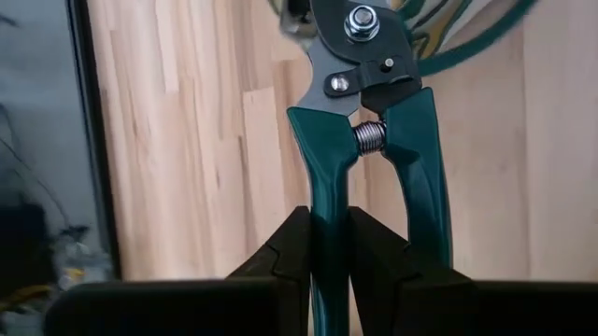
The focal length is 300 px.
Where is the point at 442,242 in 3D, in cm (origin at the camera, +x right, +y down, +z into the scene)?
(4.5, 2.3, 9.6)

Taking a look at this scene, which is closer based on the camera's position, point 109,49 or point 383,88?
point 383,88

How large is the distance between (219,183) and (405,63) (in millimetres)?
292

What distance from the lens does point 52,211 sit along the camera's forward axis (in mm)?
432

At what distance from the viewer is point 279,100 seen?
0.320 metres

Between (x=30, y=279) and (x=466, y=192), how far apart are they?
58.4cm

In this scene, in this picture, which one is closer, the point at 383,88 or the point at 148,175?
the point at 383,88

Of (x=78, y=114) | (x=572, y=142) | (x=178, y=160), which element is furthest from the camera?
(x=78, y=114)

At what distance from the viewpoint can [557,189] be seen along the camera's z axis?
238 mm

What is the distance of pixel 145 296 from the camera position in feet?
0.115

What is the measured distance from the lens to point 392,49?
0.099 metres

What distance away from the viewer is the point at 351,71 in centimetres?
10.0

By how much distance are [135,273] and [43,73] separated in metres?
0.313

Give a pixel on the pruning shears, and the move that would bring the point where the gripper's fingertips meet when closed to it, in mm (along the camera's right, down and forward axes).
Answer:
(368, 140), offset (12, -29, -10)

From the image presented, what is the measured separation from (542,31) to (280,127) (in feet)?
0.778

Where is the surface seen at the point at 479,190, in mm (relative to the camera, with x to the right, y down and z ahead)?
(153, 17, 257)

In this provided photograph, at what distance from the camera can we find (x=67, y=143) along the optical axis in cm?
42.4

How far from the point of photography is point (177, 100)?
0.370 meters
